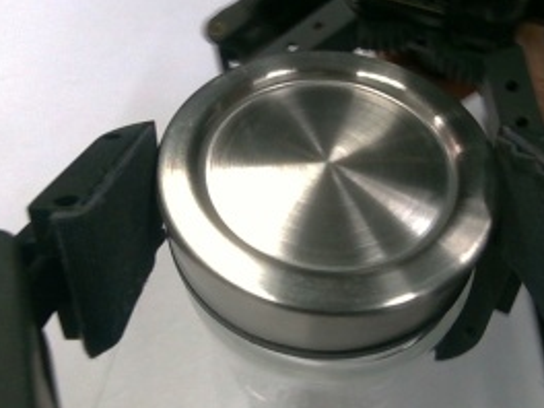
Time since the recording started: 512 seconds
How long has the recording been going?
The recording has been going for 512 seconds.

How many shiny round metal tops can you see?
There is one shiny round metal top.

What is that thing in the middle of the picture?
A container with a metal lid

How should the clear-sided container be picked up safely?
Grip it gently but firmly around its sides and keep it upright, since the clear part could be breakable.

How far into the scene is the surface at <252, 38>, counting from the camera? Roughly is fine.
The surface at <252, 38> sits about 6 inches away.

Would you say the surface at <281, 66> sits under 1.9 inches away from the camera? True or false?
False.

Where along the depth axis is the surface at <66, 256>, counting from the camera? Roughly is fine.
I'd say 3 inches.

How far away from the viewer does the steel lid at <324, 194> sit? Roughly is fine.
It's 4 inches away.

